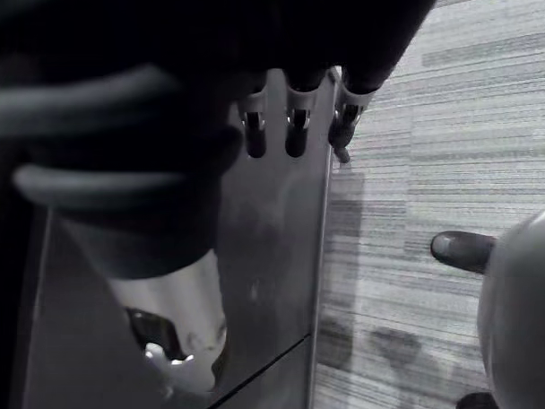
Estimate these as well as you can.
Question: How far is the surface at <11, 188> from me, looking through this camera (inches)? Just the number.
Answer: 3.4

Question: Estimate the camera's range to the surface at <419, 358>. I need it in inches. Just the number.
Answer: 21.1

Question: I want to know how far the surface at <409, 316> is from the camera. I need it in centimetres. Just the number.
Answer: 55.8

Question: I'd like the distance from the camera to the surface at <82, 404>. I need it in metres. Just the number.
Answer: 0.109

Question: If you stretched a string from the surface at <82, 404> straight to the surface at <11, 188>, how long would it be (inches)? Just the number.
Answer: 3.7

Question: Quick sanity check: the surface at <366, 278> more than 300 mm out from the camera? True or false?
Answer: True

